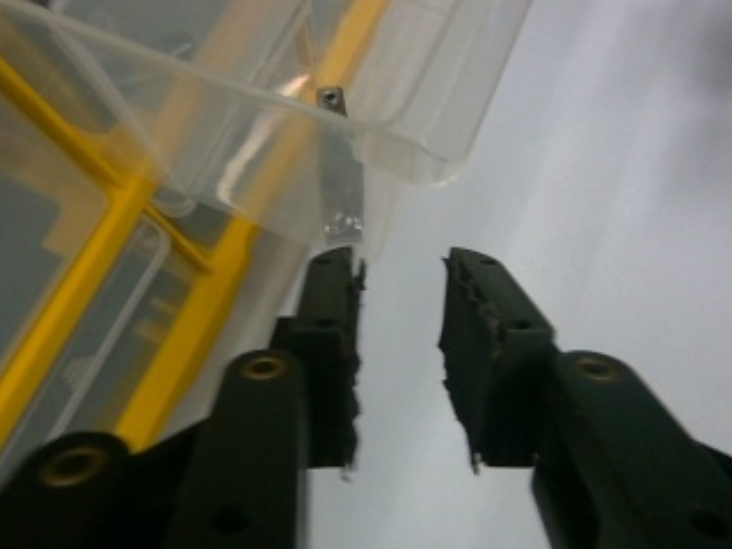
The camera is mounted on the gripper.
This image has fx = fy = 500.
Operator: depth check: point 685,232 beyond point 10,120? Yes or no?
Robot: Yes.
Operator: Tell me how far into the scene point 650,415 sits, measured from the camera. Roughly is fine.
Robot: Approx. 6 cm.
Operator: Is point 444,433 in excess of 10 cm from the lens? Yes or no?
Robot: Yes.
Operator: Estimate the camera's range to point 46,58. Roughly is fine.
Robot: Approx. 10 cm.
Operator: From this vantage point, how far off is point 376,309? Roughly is fine.
Robot: Approx. 27 cm.
Operator: Camera distance of point 419,390? Roughly is fine.
Robot: Approx. 26 cm.
Operator: Give me the direct distance from point 650,415 to point 46,58. Roughly is fine.
Robot: Approx. 13 cm.
